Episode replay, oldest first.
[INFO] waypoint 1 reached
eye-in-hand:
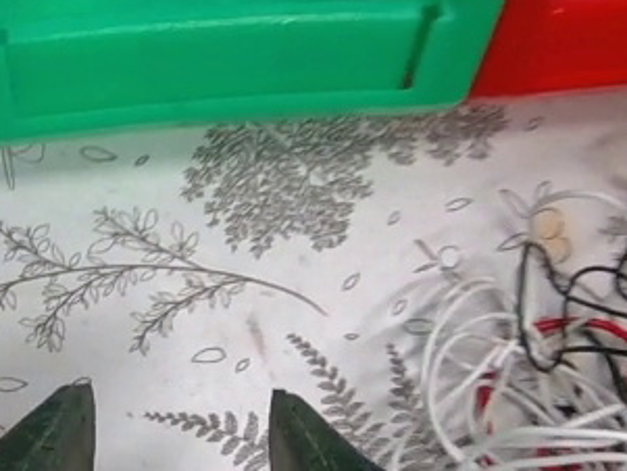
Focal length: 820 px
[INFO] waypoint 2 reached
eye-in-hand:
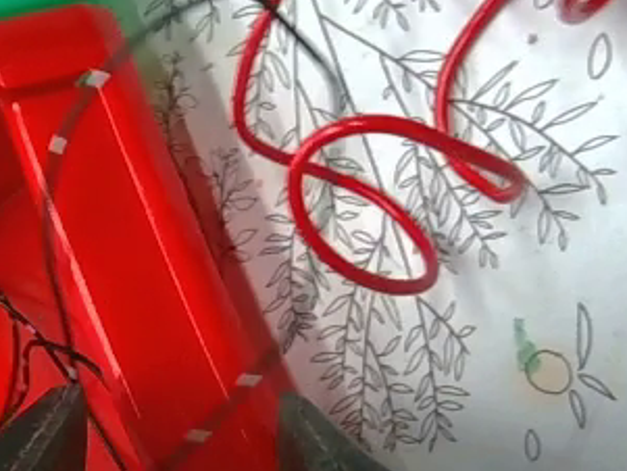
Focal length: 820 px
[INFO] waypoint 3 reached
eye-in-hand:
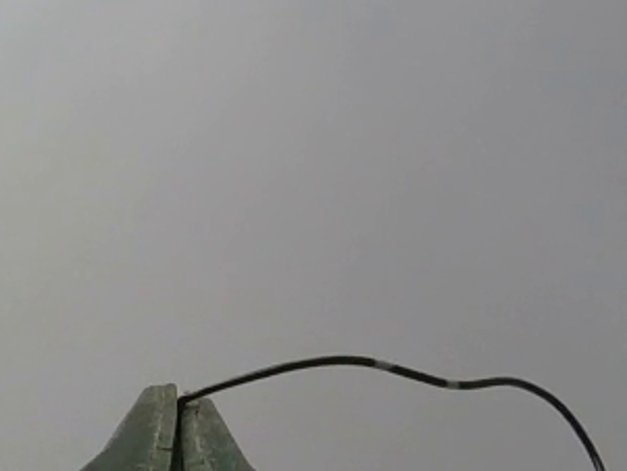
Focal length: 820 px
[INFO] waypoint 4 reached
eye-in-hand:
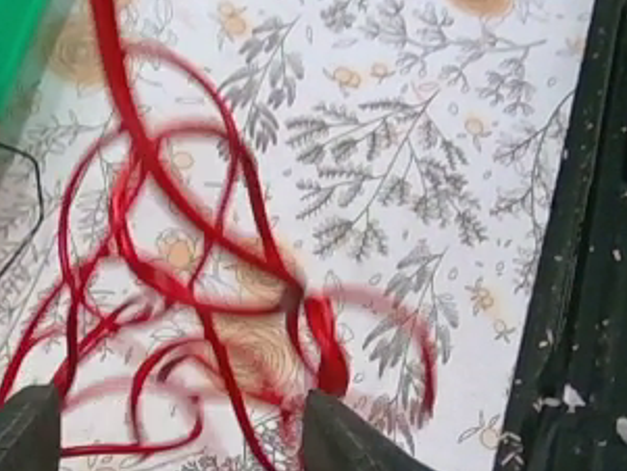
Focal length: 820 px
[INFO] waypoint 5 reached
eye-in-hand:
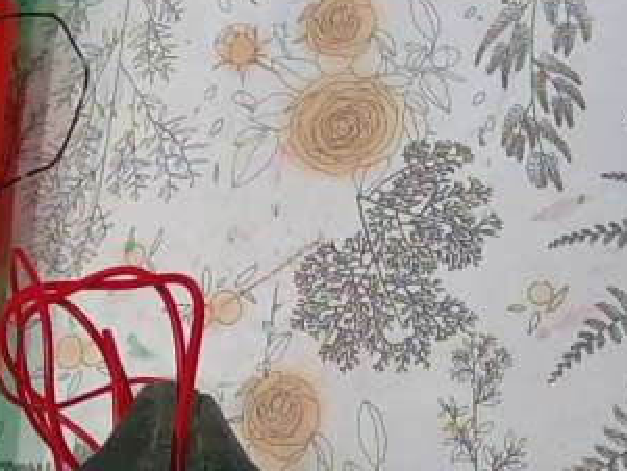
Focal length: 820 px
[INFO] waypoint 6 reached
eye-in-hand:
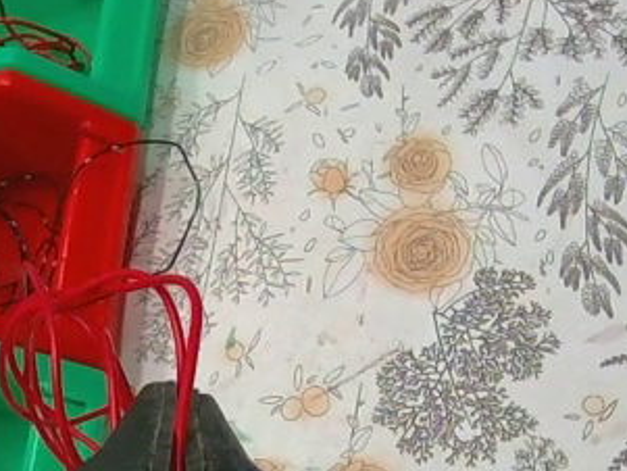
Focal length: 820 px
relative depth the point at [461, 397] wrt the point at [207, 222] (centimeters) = -6
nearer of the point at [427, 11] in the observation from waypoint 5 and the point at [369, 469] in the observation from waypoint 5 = point at [369, 469] in the observation from waypoint 5
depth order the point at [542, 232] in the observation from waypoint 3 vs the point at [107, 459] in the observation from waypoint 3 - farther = point at [542, 232] in the observation from waypoint 3
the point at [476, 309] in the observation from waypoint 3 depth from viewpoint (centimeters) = 70
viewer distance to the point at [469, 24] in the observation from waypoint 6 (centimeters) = 40
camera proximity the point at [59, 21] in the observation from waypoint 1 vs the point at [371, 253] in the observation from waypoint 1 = point at [59, 21] in the observation from waypoint 1
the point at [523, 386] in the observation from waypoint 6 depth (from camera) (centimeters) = 32
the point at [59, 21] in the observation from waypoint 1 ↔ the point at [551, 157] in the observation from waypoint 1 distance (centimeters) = 15
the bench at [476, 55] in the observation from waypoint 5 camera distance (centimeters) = 30
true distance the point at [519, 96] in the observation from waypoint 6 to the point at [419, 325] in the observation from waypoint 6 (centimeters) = 11
